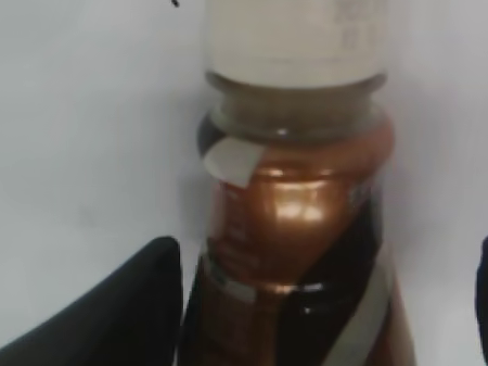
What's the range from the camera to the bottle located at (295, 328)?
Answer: 97 millimeters
